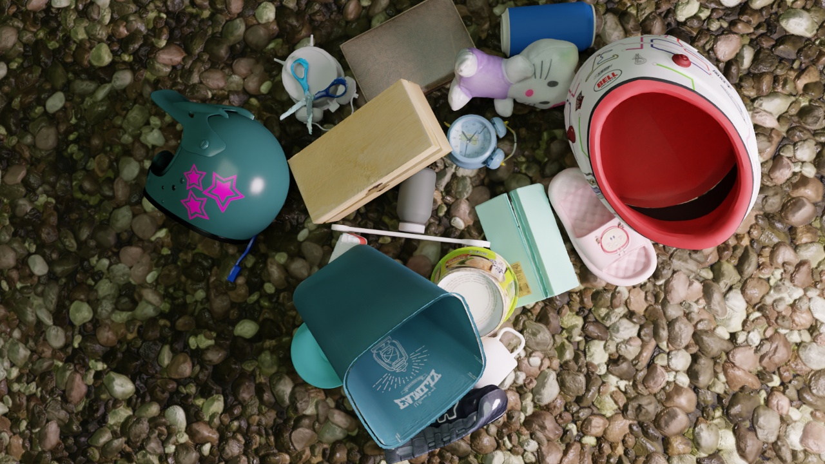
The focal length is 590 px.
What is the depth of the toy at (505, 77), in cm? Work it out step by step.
Opposite edges: (449, 88), (574, 73)
Actual span across the line of sight ≈ 20.4 cm
Span in pixels = √((574 − 449)² + (88 − 73)²) = 126 px
Depth = focal length × actual span ÷ span in pixels = 590 × 20.4 ÷ 126 = 95.5 cm
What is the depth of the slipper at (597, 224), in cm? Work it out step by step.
Opposite edges: (550, 182), (646, 280)
Actual span across the line of sight ≈ 22.4 cm
Span in pixels = √((646 − 550)² + (280 − 182)²) = 137 px
Depth = focal length × actual span ÷ span in pixels = 590 × 22.4 ÷ 137 = 96.5 cm
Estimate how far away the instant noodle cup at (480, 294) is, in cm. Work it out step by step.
Opposite edges: (449, 252), (508, 318)
Actual span across the line of sight ≈ 14.2 cm
Span in pixels = √((508 − 449)² + (318 − 252)²) = 89 px
Depth = focal length × actual span ÷ span in pixels = 590 × 14.2 ÷ 89 = 94.1 cm
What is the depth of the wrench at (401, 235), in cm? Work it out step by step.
Opposite edges: (331, 227), (490, 244)
Actual span across the line of sight ≈ 27.2 cm
Span in pixels = √((490 − 331)² + (244 − 227)²) = 160 px
Depth = focal length × actual span ÷ span in pixels = 590 × 27.2 ÷ 160 = 100.3 cm
